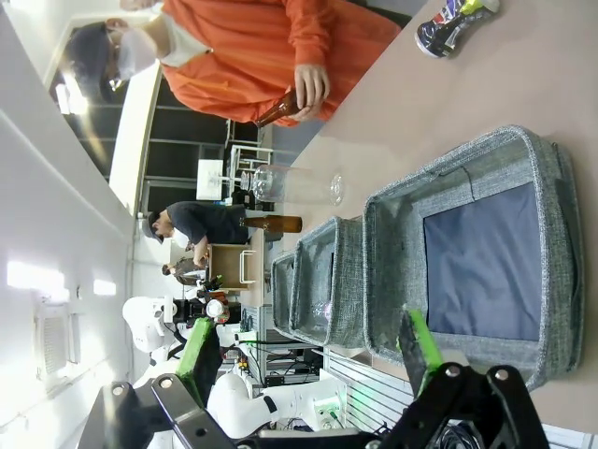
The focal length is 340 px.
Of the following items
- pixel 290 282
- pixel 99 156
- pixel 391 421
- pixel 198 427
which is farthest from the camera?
pixel 99 156

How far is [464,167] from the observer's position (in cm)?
34.5

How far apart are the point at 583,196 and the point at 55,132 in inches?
135.51

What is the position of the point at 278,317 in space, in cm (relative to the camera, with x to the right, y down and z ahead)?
(-6.7, 27.7, 107.2)

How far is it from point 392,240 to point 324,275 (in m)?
0.328

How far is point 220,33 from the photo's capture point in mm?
723

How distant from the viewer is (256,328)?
8.068 feet

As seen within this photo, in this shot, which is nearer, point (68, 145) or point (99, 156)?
point (68, 145)

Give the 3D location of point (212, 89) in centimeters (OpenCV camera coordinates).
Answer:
(-23.3, -38.2, 83.7)

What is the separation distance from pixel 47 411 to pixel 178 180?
463.2 cm

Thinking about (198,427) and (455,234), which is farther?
(455,234)

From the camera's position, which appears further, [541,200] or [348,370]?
[348,370]

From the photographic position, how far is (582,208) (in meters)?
0.230

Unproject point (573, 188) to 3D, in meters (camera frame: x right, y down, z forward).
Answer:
(0.250, -0.039, 0.236)

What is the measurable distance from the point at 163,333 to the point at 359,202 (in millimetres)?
666

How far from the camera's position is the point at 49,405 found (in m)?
2.134

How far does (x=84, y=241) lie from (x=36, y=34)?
10.572ft

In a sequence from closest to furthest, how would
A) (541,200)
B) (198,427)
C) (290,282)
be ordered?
(198,427) < (541,200) < (290,282)

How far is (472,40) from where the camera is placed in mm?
357

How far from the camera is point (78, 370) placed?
291.6cm

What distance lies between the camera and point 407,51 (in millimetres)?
508

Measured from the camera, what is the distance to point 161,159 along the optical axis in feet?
19.331

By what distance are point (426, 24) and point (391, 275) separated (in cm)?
36.0
